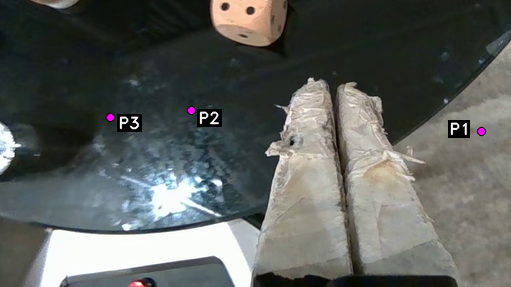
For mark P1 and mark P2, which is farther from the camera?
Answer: mark P1
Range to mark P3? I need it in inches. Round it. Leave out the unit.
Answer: 15
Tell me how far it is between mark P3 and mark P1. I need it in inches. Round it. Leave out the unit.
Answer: 25
